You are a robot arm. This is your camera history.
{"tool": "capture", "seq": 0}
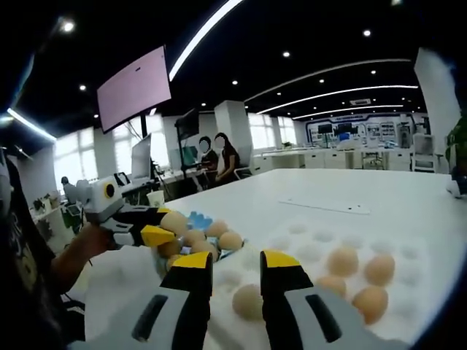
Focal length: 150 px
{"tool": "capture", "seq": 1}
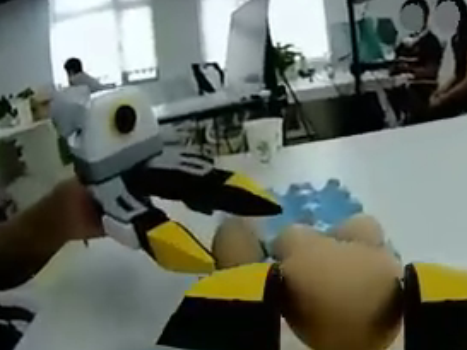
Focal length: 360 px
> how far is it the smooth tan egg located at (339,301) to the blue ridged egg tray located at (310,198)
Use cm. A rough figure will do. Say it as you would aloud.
thirty centimetres
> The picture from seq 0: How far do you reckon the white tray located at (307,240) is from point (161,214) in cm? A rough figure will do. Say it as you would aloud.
twenty-four centimetres
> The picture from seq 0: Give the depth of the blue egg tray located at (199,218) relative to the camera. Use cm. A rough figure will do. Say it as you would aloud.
thirty-eight centimetres
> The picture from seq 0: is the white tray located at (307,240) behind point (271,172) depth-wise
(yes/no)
no
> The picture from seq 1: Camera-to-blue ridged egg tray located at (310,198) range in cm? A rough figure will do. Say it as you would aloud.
thirty-nine centimetres
